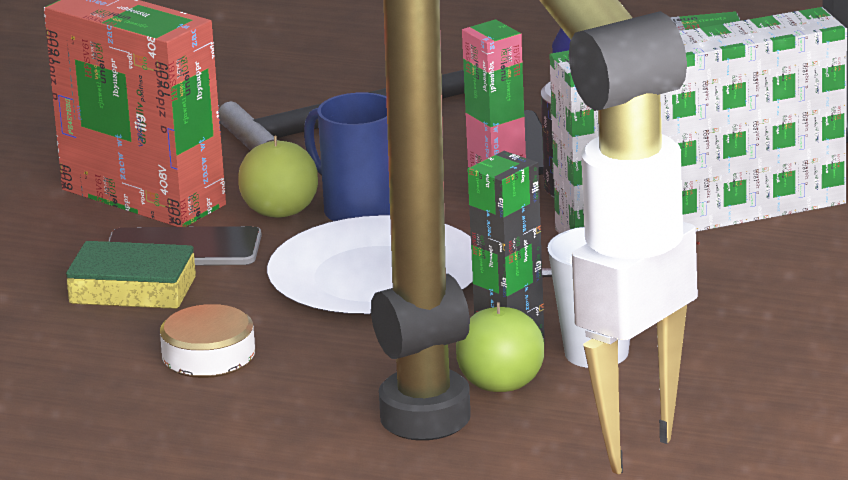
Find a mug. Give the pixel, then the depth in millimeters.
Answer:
(351, 154), 3466 millimeters

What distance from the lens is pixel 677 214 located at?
2.668 m

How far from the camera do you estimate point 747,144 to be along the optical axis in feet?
11.254

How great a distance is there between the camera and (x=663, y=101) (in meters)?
3.382

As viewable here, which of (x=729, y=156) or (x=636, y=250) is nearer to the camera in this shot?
(x=636, y=250)

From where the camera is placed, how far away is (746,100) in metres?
3.410

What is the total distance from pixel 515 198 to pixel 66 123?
23.29 inches

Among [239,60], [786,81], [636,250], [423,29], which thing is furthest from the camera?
[239,60]

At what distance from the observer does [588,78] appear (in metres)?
2.626

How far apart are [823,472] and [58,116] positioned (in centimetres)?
93.8

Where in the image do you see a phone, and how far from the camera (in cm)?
[202,241], 346.6 cm

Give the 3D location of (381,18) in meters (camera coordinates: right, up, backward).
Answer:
(-0.047, 0.245, -3.966)

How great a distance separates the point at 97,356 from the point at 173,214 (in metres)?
0.271

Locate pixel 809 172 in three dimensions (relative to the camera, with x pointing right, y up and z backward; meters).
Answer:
(0.373, 0.065, -3.465)

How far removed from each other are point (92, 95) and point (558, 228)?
47.8cm

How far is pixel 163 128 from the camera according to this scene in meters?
3.473

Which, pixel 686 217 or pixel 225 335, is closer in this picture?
pixel 225 335

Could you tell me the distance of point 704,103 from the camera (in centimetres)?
339.6

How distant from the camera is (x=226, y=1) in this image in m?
4.031
